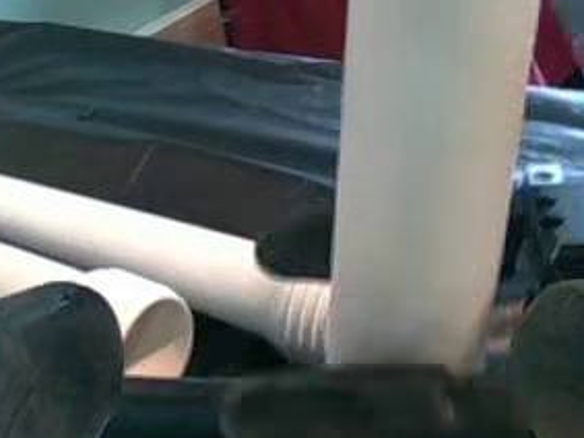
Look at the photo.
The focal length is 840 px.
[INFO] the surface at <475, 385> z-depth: 6.3 inches
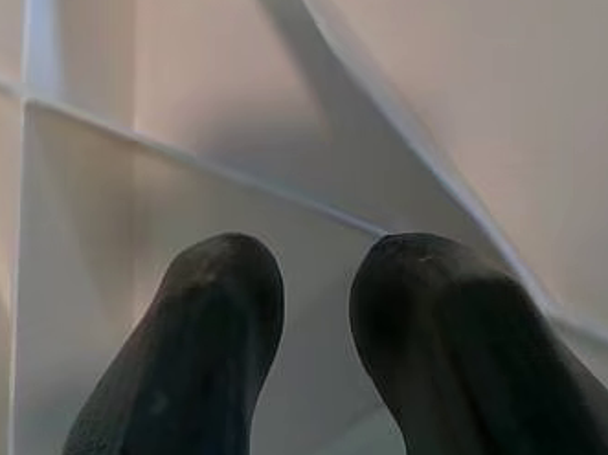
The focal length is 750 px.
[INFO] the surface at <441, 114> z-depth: 4.2 inches
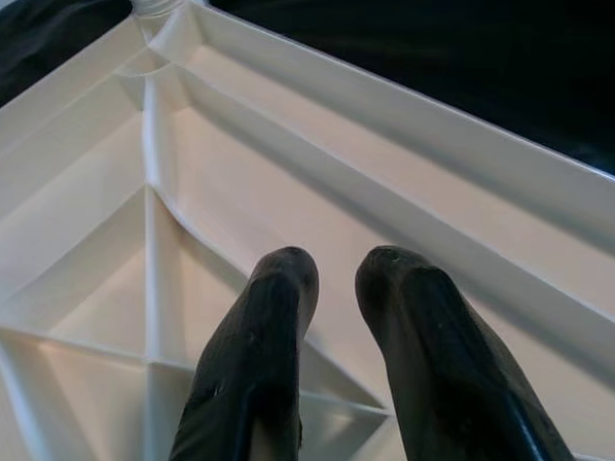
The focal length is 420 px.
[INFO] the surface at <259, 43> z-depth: 8.4 inches
